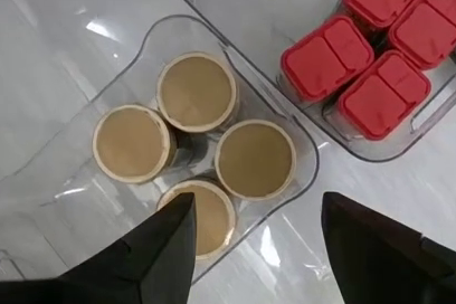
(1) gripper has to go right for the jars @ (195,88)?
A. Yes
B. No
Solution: B. No
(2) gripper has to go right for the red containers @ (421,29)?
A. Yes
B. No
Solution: A. Yes
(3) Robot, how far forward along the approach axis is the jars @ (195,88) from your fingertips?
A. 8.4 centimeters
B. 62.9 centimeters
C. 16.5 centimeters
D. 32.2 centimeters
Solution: C. 16.5 centimeters
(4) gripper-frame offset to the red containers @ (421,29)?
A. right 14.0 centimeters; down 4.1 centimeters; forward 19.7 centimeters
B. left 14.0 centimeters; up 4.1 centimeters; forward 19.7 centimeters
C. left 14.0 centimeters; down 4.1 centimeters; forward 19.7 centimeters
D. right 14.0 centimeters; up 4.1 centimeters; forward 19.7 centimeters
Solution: D. right 14.0 centimeters; up 4.1 centimeters; forward 19.7 centimeters
